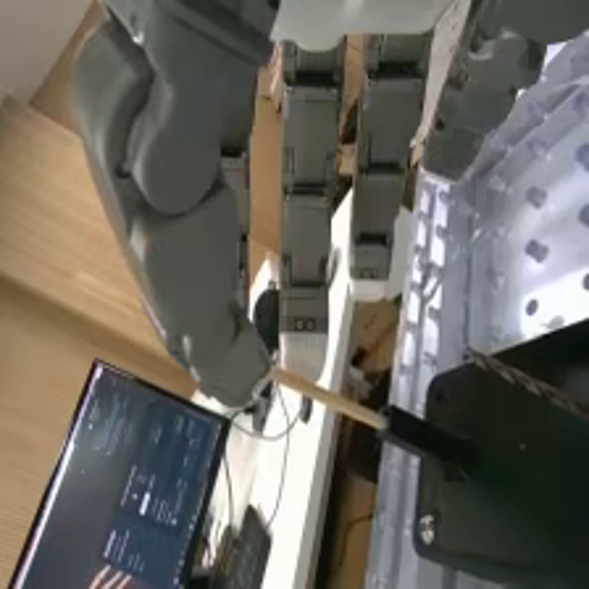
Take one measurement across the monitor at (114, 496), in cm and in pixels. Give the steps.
Real size ≈ 32.2 cm
Opposite edges: (54, 474), (202, 530)
Size in the image = √((202 - 54)² + (530 - 474)²) = 158 px
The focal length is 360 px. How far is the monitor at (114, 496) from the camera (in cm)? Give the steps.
Distance from the camera = focal length · real size / size in the image = 360 · 32.2 / 158 = 73.4 cm
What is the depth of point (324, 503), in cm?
51.5
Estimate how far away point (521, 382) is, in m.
0.094
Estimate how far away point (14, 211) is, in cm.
226.4
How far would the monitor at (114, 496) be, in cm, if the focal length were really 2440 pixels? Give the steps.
Distance from the camera = focal length · real size / size in the image = 2440 · 32.2 / 158 = 497.3 cm
